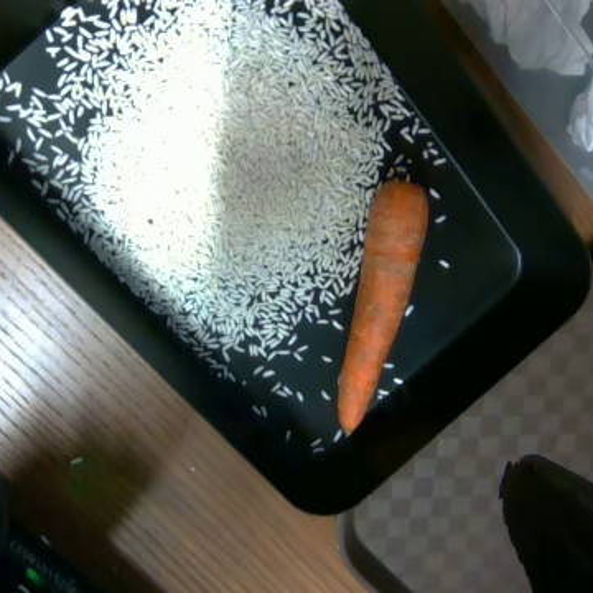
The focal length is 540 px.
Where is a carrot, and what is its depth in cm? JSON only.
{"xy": [399, 221], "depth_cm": 24.9}
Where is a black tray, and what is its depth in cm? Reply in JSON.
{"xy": [494, 303], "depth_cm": 29.2}
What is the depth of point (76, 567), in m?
0.291
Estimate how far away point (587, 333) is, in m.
0.304
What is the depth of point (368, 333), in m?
0.266
